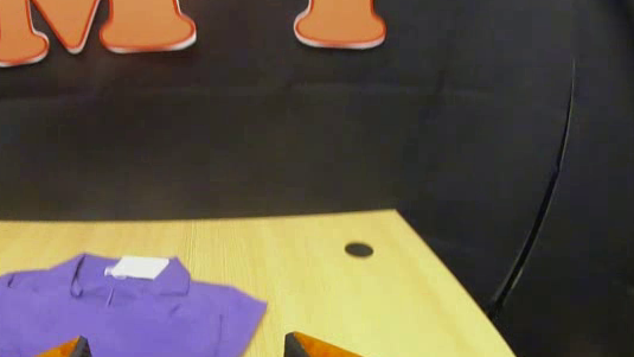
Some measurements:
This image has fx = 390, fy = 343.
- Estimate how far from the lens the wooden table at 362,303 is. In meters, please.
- 0.538 m
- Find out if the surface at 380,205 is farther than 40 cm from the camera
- Yep
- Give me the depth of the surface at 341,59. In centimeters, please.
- 61.0 cm
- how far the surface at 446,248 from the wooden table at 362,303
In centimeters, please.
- 42.2 cm
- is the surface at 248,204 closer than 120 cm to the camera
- Yep
